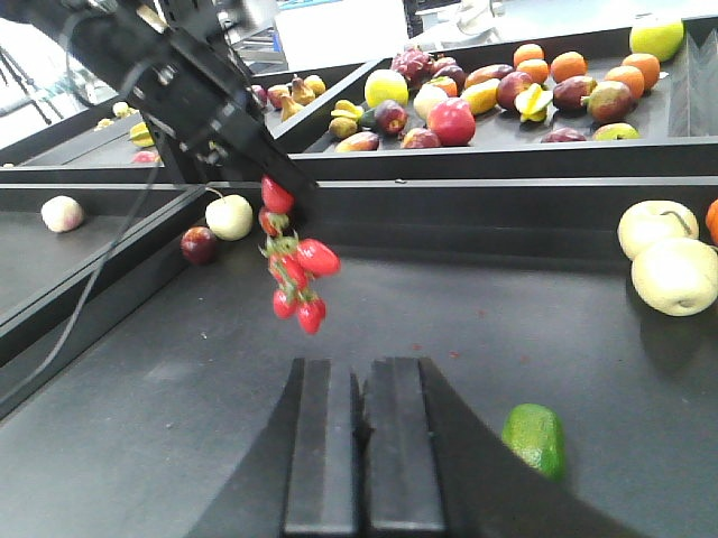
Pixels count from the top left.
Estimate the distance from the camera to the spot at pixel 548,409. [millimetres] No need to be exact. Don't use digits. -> four hundred seventy-five millimetres
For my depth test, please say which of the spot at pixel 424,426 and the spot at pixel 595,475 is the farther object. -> the spot at pixel 595,475
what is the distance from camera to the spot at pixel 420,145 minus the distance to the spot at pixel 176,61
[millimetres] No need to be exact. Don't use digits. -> five hundred seventy-three millimetres
